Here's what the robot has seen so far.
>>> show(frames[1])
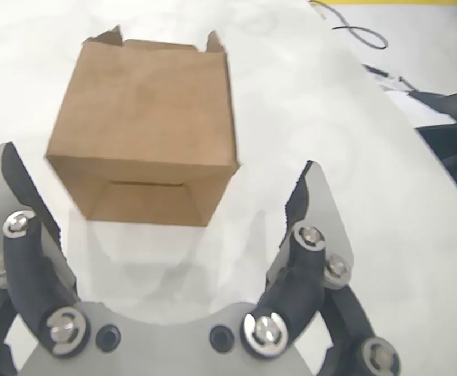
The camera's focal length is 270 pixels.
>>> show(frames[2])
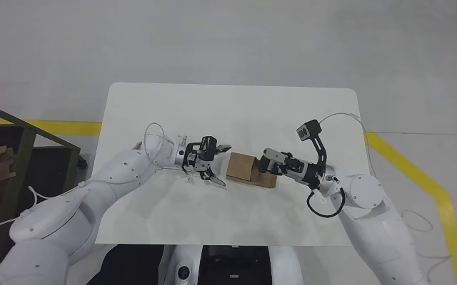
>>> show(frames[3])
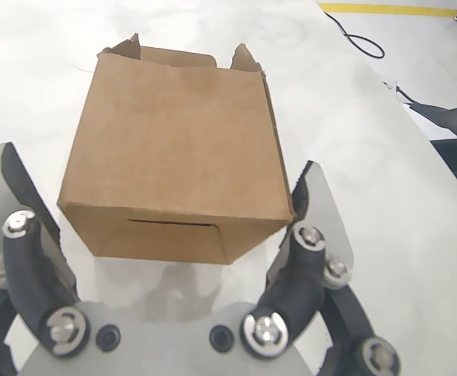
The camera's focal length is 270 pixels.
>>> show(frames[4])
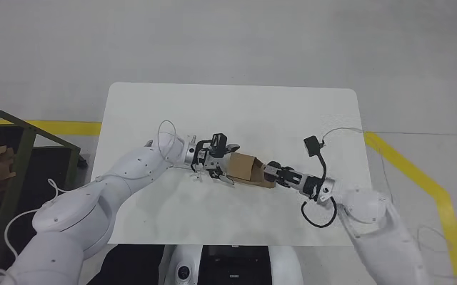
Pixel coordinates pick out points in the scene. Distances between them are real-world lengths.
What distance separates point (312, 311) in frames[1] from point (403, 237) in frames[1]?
approx. 17.3 centimetres

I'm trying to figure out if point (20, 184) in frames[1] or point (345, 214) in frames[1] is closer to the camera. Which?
point (20, 184) in frames[1]

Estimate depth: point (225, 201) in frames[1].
approx. 19.4 centimetres

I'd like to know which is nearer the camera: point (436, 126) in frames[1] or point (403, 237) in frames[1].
point (403, 237) in frames[1]

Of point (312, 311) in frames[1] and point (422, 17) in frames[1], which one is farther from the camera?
point (422, 17) in frames[1]

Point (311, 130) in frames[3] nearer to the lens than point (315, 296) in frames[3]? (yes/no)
no

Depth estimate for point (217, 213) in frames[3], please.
approx. 8.9 centimetres

